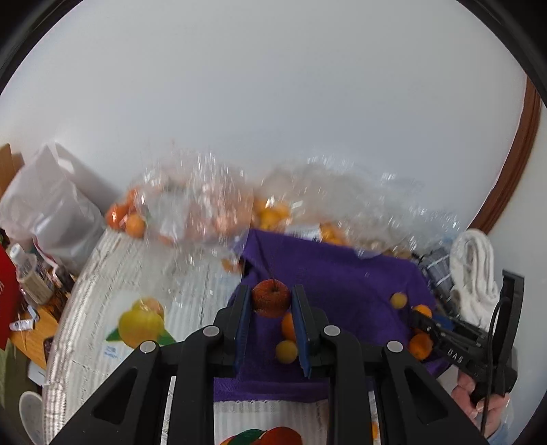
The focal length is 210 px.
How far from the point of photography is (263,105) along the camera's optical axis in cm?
27.9

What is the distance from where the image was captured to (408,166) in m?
0.348

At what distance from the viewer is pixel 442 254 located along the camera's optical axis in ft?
1.226

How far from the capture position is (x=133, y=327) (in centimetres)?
17.7

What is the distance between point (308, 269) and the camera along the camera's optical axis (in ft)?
0.998

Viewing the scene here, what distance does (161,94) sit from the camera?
0.247m

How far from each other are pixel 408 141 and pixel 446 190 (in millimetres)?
202

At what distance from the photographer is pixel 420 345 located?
208mm

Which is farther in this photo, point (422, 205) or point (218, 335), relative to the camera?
point (422, 205)

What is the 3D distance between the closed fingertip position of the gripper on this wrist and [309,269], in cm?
18.4

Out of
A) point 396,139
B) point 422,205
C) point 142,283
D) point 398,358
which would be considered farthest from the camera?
point 422,205

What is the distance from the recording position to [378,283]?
0.315 meters

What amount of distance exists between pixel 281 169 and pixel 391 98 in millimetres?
242

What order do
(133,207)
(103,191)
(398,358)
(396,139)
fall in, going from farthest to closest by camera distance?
(103,191), (396,139), (133,207), (398,358)

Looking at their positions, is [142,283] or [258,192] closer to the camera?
[142,283]

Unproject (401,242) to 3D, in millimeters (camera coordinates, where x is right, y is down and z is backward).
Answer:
(237, 9, -330)

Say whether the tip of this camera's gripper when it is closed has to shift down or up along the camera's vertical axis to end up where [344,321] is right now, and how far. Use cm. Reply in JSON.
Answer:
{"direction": "down", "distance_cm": 7.6}

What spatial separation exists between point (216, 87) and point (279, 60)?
0.104 meters

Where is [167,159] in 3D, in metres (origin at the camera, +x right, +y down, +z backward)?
(-0.151, -0.114, -0.267)

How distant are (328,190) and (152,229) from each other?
27.9 cm

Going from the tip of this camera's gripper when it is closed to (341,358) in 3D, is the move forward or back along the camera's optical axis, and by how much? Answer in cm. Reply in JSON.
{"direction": "back", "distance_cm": 7.2}

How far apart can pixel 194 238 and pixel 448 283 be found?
0.491m

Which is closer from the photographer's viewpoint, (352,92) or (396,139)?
(352,92)

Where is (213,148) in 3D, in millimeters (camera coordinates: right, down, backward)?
(-96, -149, -323)

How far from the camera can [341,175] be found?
336mm

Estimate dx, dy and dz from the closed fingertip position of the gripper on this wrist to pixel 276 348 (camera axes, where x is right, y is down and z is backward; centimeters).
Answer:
(0.7, 7.8, -6.2)

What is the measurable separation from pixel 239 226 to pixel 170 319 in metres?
0.149
